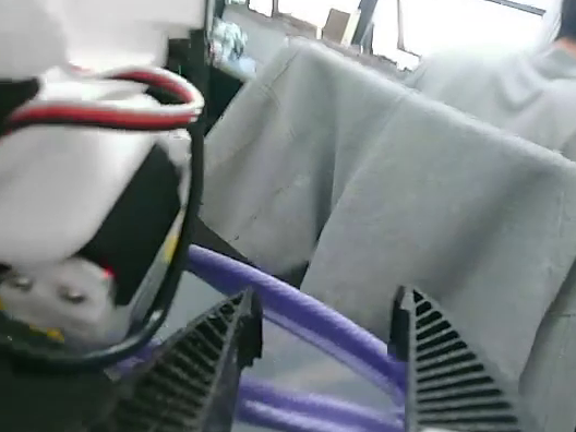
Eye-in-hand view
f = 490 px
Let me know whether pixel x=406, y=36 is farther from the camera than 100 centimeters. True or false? True.
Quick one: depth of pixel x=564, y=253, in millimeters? 487 millimeters.
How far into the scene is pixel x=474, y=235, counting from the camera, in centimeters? 52.4 centimeters.
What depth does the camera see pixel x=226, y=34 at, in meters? 1.948 meters.
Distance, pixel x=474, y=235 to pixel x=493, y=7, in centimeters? 179.2 centimeters.
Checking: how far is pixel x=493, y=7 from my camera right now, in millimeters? 1968 millimeters.
